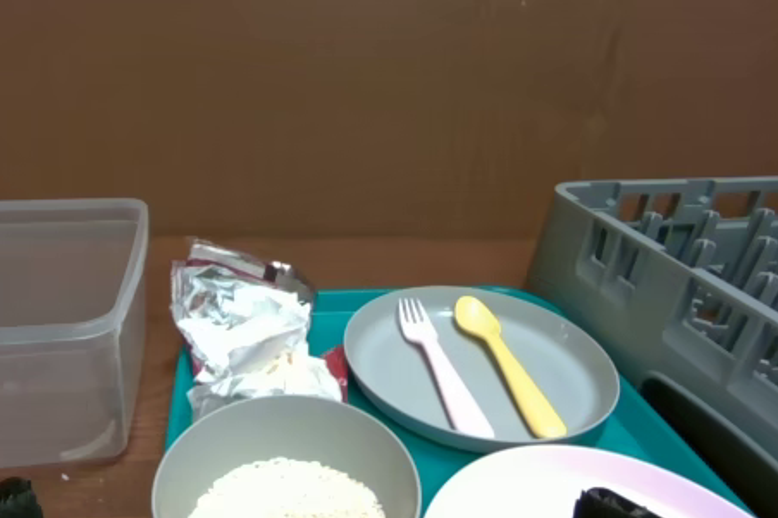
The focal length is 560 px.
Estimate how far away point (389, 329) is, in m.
0.437
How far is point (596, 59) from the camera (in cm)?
55.2
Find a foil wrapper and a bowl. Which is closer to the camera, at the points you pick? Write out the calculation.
Foil wrapper: pixel (243, 298), depth ≈ 38.8 cm
Bowl: pixel (293, 427), depth ≈ 30.3 cm
Comparison: 30.3 < 38.8
Answer: bowl
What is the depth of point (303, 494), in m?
0.285
